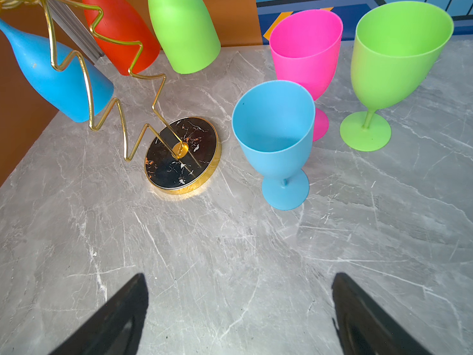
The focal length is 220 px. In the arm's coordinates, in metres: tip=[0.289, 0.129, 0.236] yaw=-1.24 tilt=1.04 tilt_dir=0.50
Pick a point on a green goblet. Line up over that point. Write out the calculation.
Green goblet: pixel (404, 32)
Where the gripper would land: (284, 295)
Offset right in the picture ≈ 0.180 m
Offset up in the picture ≈ 0.243 m
Picture right, in the arm's axes = (cos(yaw), sin(yaw)) = (cos(-1.24), sin(-1.24)) = (0.325, -0.946)
Picture up, in the arm's axes = (-sin(yaw), cos(yaw)) = (0.946, 0.325)
Move = offset right * picture right + offset up * picture up = 0.180 * (0.325, -0.946) + 0.243 * (0.946, 0.325) = (0.288, -0.091) m
Goal = tip + move = (0.289, 0.129) + (0.288, -0.091) = (0.577, 0.038) m
Distance to move = sqrt(0.288^2 + (-0.091)^2) = 0.302 m
Lined up to begin with (within 0.02 m)? 0.302 >= 0.02, so no
